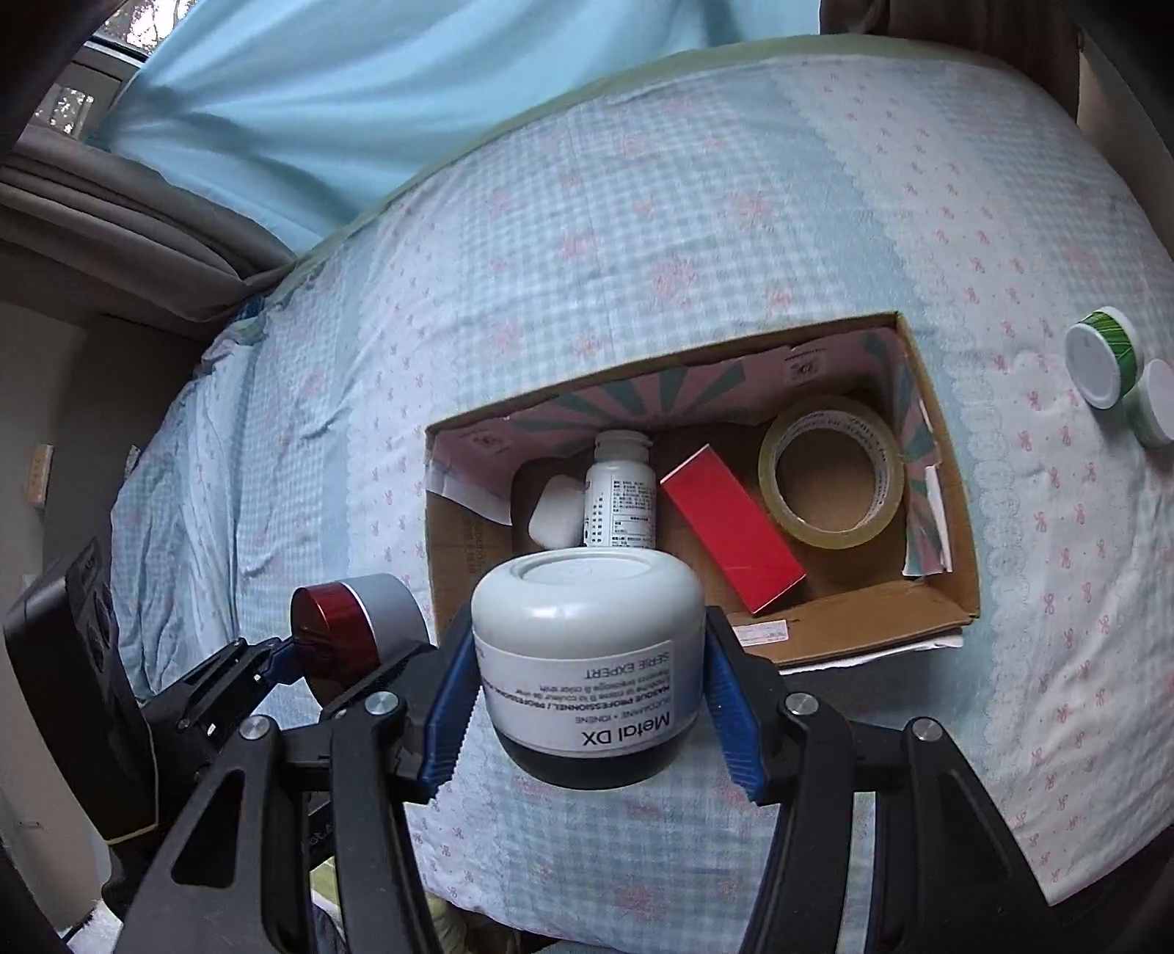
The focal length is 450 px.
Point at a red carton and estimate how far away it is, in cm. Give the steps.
Position in the image: (723, 514)
Edge pixels: (705, 547), (760, 508)
Span in pixels = √((760 - 705)² + (547 - 508)²) = 67 px
True span ≈ 4.0 cm
Depth = focal length × true span / span in pixels = 450 × 4.0 / 67 = 26.9 cm
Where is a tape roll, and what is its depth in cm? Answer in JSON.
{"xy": [841, 415], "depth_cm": 23.9}
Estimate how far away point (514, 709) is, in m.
0.084
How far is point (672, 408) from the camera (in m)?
0.278
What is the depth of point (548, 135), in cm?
41.3
